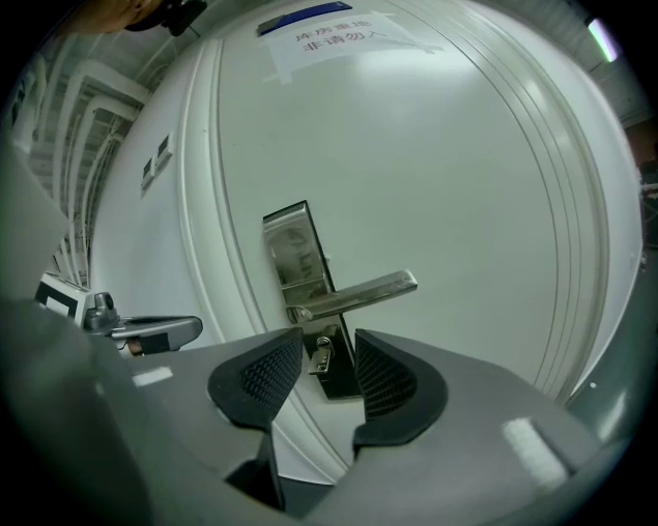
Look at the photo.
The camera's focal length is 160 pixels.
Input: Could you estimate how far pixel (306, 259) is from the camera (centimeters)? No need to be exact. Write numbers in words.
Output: Nineteen centimetres.
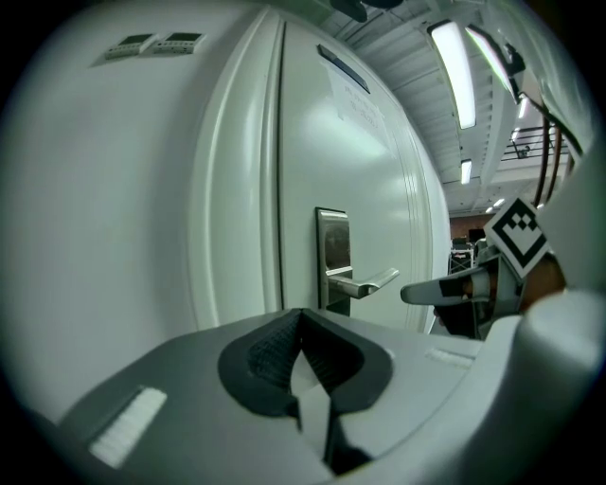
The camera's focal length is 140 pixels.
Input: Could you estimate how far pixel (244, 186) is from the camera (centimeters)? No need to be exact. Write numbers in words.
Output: Fifteen centimetres.
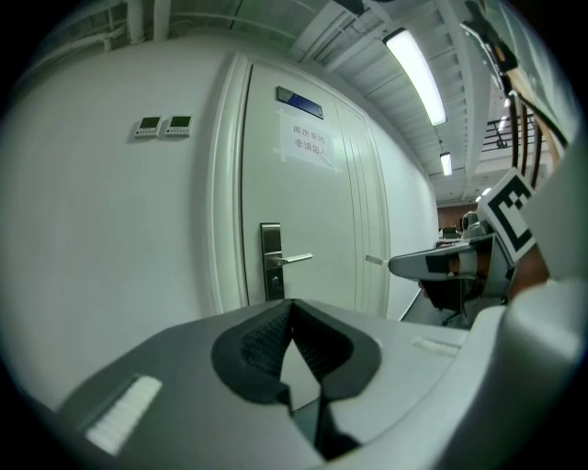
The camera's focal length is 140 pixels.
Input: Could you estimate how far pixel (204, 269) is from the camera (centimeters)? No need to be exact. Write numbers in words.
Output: Thirty-five centimetres.
